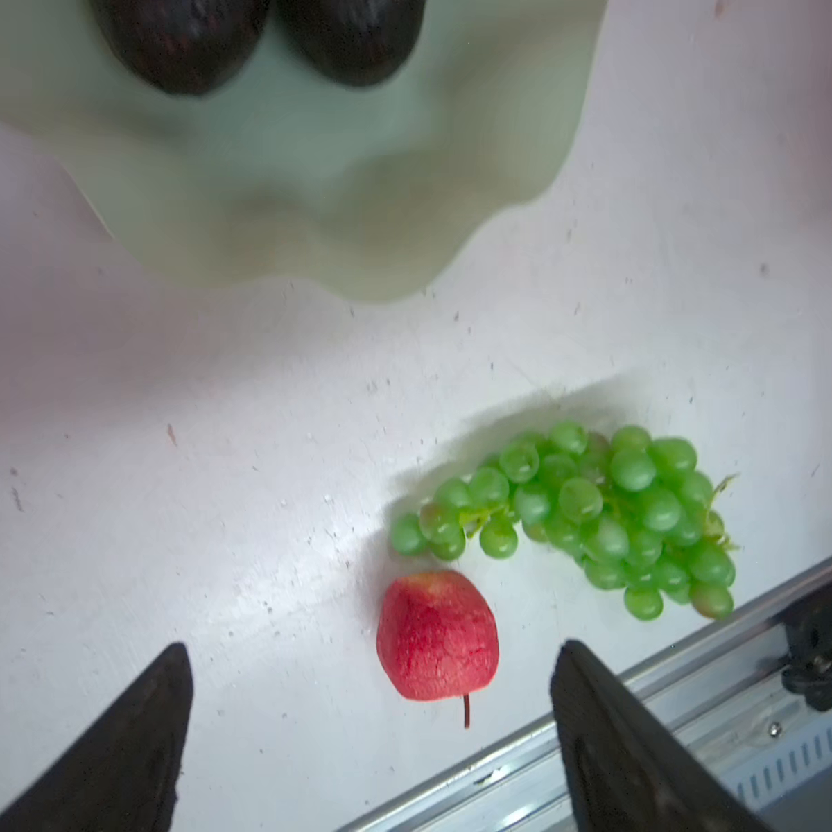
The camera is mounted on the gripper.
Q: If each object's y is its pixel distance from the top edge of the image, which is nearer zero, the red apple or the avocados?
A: The avocados
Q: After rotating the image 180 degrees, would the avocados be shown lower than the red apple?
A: Yes
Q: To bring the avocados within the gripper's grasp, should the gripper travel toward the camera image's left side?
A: Yes
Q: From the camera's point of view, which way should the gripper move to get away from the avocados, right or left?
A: Right
